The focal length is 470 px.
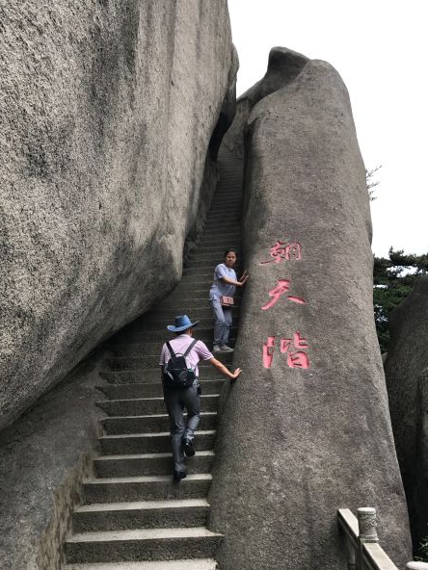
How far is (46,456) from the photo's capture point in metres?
4.82

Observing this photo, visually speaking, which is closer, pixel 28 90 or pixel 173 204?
pixel 28 90

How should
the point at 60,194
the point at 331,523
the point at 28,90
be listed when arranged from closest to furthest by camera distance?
the point at 28,90
the point at 60,194
the point at 331,523

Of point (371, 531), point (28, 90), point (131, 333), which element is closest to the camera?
point (28, 90)

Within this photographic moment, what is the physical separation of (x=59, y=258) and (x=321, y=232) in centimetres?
476

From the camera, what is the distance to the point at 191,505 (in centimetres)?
491

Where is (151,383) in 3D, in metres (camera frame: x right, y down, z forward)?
(-0.86, 1.37, 6.51)

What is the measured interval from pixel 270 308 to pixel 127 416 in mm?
2377

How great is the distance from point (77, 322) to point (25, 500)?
177 centimetres

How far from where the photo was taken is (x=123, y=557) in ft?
15.2

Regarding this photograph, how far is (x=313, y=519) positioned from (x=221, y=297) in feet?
11.5

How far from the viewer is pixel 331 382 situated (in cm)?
548

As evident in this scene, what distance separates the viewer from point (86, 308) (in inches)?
159

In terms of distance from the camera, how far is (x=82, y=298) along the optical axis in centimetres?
385

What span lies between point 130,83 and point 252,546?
4.41 m

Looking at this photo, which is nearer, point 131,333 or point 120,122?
point 120,122

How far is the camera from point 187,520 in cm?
486

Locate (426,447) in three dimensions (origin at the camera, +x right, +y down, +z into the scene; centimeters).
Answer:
(259, 198, 569)

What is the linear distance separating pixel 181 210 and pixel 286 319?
2319 mm

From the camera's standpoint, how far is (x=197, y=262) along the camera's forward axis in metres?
9.76

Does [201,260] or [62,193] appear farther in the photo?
[201,260]

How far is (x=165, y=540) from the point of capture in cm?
461

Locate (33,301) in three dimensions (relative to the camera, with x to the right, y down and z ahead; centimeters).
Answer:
(-114, 11, 300)
